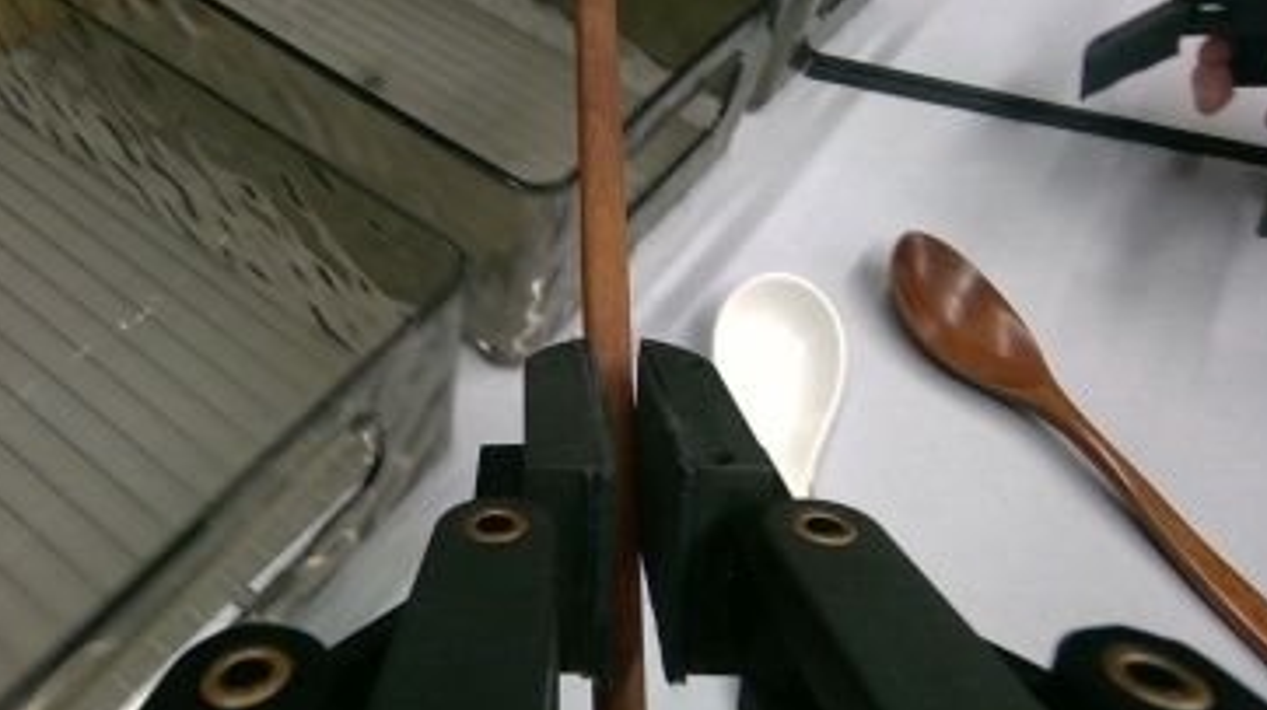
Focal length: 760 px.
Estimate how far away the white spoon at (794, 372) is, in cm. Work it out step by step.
Physical span ≈ 5.3 cm
Edge pixels: (745, 282), (827, 432)
Apparent span = √((827 - 745)² + (432 - 282)²) = 171 px
Depth = focal length · physical span / apparent span = 760 · 5.3 / 171 = 23.6 cm
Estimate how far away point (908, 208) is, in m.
0.31
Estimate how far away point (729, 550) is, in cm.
7.8
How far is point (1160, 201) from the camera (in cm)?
32.9
